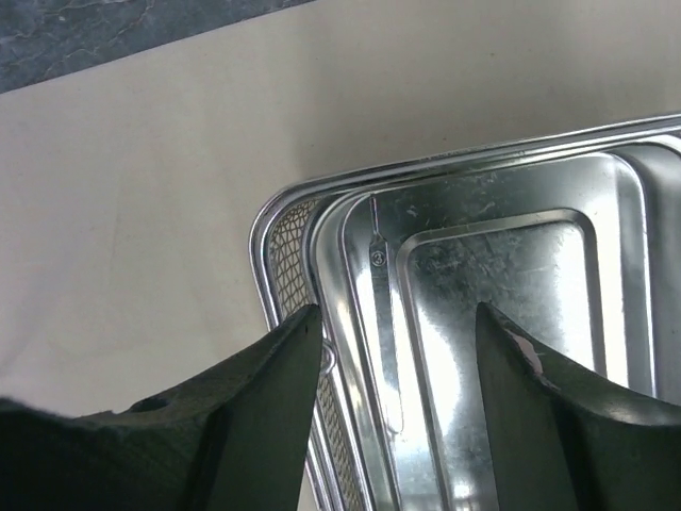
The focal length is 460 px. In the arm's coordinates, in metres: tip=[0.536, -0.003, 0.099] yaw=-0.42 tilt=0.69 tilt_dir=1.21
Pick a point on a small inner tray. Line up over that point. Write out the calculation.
Small inner tray: at (572, 240)
Where the gripper would land: (407, 263)
Error right in the picture ≈ 0.081 m
Error up in the picture ≈ 0.011 m
Picture right, in the arm's axes = (cos(yaw), sin(yaw)) = (cos(-0.42), sin(-0.42)) = (0.913, -0.408)
Picture up, in the arm's axes = (-sin(yaw), cos(yaw)) = (0.408, 0.913)
Move = error right × picture right + error up × picture up = 0.081 × (0.913, -0.408) + 0.011 × (0.408, 0.913) = (0.078, -0.023) m
Goal = tip + move = (0.536, -0.003) + (0.078, -0.023) = (0.614, -0.026) m
Length of the move = √(0.078² + (-0.023)²) = 0.081 m
Already lined up (within 0.02 m)? 0.081 ≥ 0.02, so no
